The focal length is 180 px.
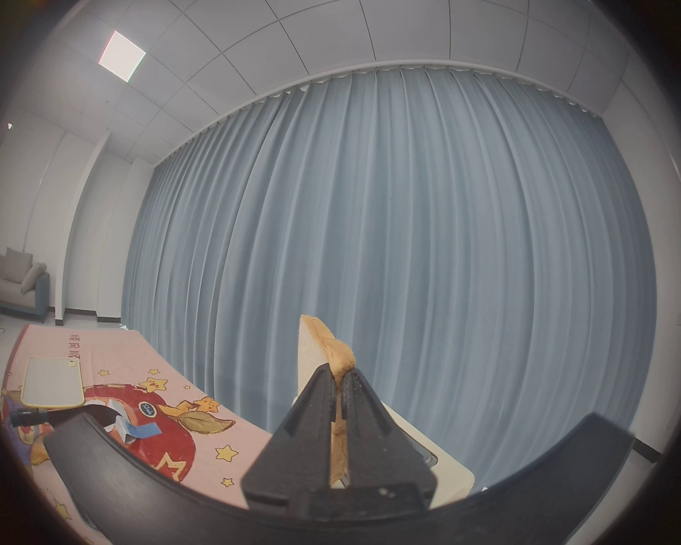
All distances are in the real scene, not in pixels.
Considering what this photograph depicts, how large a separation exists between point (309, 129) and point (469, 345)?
4.935 feet

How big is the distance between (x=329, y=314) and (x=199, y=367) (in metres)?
1.080

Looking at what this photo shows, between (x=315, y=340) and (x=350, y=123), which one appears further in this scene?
(x=350, y=123)

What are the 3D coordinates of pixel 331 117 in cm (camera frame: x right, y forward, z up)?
(-5.9, 102.0, 104.8)

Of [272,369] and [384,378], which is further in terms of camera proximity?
[272,369]

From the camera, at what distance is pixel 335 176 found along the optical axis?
2.926 ft

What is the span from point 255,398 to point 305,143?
1593 millimetres

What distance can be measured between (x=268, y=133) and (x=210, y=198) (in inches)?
27.26

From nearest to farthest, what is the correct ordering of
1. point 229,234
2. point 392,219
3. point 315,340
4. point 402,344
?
point 315,340 < point 402,344 < point 392,219 < point 229,234

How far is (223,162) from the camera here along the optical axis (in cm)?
128.1

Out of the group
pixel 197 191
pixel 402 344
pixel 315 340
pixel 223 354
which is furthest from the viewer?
pixel 197 191

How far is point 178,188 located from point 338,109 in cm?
190.9

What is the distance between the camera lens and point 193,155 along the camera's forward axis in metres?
1.622

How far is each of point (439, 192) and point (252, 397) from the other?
146.1 cm

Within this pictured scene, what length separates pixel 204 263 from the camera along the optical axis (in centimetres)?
111.3

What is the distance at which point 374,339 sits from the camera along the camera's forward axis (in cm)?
74.5

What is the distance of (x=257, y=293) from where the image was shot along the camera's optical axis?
3.151 ft

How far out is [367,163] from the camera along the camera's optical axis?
2.829 feet

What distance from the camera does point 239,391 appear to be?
88.6cm

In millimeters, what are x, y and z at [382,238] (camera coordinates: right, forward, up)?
(193, 817, 152)

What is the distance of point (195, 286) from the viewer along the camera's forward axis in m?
1.158

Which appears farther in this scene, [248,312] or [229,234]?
[229,234]

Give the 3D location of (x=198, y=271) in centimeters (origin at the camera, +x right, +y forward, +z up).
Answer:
(-105.4, 116.6, 0.9)
